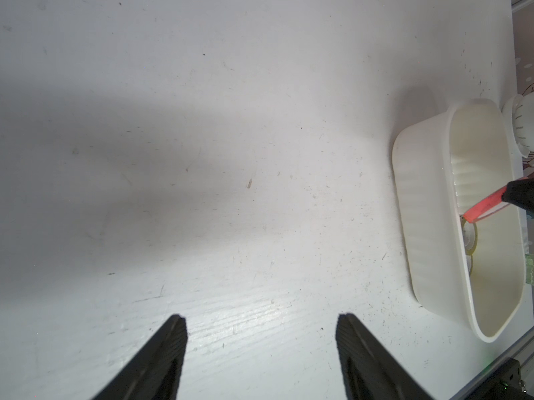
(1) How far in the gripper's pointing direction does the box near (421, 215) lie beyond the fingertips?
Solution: 145mm.
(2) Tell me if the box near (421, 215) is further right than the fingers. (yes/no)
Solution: Yes.
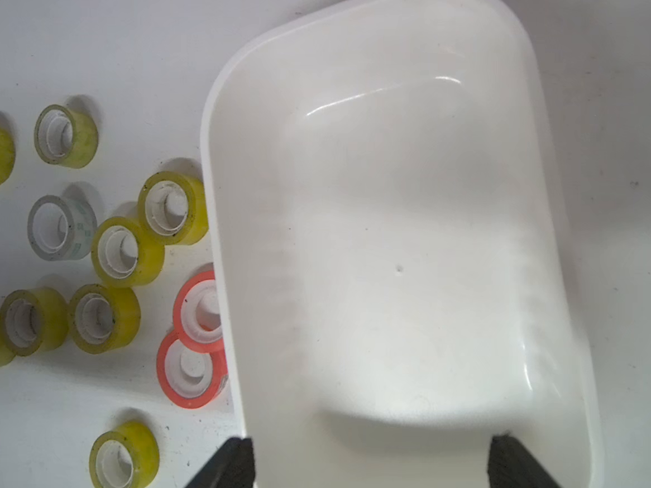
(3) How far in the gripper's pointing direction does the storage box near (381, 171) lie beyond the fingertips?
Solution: 168mm.
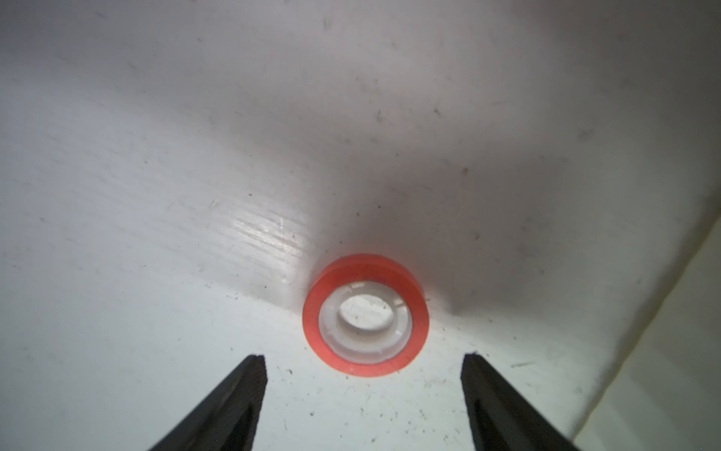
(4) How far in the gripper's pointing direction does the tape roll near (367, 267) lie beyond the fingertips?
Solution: 21mm.
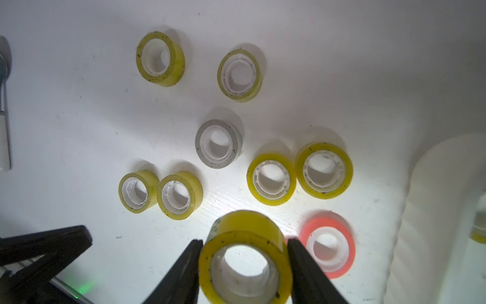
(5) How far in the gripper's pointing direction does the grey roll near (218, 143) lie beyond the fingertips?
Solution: 106mm.
